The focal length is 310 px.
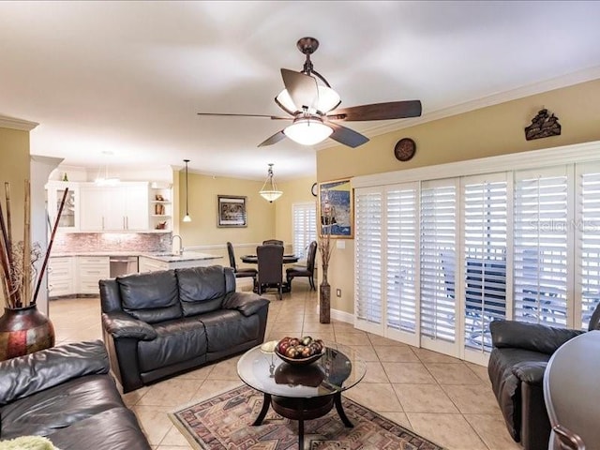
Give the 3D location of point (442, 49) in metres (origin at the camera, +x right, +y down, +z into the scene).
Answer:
(1.02, -1.26, 2.22)

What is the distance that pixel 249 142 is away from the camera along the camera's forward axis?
466 cm

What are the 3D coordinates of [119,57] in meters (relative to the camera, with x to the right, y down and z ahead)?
(-1.34, -1.24, 2.29)

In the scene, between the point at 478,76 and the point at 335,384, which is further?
the point at 478,76

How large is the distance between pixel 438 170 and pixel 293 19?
7.40 ft

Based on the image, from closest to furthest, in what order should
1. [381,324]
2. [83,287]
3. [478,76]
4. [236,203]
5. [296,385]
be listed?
[296,385], [478,76], [381,324], [83,287], [236,203]

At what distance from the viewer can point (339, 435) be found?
2.11 m

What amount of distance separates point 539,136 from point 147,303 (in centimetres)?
420

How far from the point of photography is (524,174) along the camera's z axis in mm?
2861

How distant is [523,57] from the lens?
2.34 m

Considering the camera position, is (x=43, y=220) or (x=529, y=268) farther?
(x=43, y=220)

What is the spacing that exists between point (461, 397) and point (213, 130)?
3946 millimetres

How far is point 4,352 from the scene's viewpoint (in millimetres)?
2377

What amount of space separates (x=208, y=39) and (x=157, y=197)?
534 centimetres

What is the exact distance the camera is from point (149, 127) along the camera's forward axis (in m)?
3.89

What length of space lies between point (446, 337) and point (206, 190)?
228 inches

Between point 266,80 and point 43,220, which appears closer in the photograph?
point 266,80

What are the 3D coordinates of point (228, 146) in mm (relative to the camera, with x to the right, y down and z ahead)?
(-1131, -1235, 4879)

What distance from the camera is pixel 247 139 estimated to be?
445 cm

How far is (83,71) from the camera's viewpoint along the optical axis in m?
2.50

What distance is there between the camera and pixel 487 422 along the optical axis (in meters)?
2.26

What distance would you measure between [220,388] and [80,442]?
1.48 meters

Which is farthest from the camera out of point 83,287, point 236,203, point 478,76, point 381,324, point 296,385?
point 236,203
